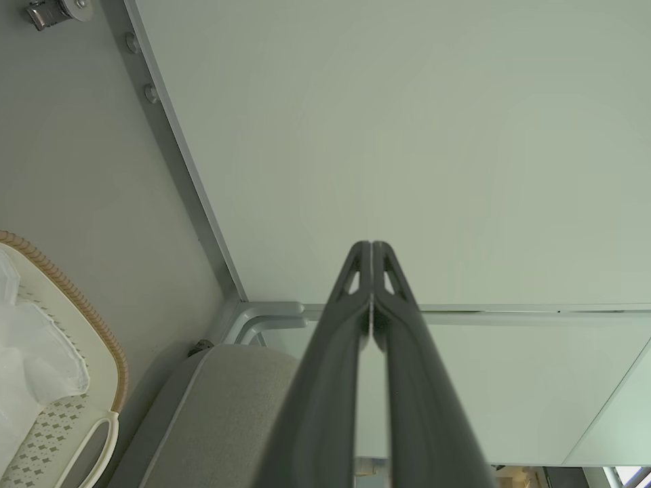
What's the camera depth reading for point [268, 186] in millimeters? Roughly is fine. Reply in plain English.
Seen from the camera, point [268, 186] lies at a depth of 713 millimeters.
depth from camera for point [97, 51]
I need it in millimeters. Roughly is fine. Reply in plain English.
The scene depth at point [97, 51] is 573 millimeters.
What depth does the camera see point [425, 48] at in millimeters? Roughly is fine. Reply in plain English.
Point [425, 48] appears at a camera distance of 504 millimeters.
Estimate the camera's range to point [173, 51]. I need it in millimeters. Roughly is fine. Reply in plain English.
The distance between the lens and point [173, 51] is 585 millimeters.
